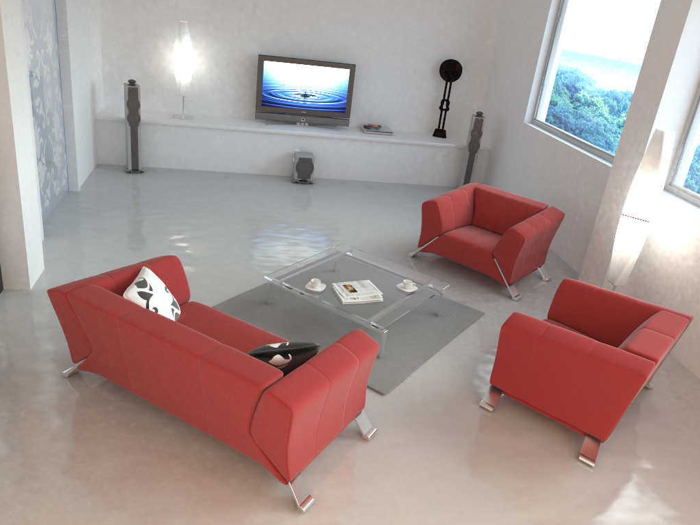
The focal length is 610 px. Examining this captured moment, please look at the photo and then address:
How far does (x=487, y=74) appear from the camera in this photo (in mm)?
9201

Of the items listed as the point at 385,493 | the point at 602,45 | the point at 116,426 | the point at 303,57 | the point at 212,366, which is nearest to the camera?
the point at 212,366

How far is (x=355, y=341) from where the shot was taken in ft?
11.5

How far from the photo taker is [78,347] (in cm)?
374

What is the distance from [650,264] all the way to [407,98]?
477 centimetres

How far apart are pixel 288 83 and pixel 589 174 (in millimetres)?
4264

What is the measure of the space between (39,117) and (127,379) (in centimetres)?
360

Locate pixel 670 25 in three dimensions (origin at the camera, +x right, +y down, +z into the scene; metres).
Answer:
(2.67, -1.97, 5.10)

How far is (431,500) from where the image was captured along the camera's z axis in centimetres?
337

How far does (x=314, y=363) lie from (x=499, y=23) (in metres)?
7.33

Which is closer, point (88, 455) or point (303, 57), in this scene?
point (88, 455)

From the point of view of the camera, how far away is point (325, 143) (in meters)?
8.62

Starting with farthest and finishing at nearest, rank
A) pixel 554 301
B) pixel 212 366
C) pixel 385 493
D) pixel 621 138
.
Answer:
pixel 621 138
pixel 554 301
pixel 385 493
pixel 212 366

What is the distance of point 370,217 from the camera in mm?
7519

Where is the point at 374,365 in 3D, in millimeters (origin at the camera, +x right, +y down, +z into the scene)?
(183, 759, 4519)

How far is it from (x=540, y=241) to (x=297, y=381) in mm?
3765

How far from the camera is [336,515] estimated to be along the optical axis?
126 inches

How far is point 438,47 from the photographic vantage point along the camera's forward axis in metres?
8.92

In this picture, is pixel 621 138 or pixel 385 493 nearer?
pixel 385 493

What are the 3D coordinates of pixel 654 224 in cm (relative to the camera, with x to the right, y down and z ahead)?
(273, -34, 549)

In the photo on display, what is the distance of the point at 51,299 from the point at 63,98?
13.0 feet

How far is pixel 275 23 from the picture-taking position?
331 inches
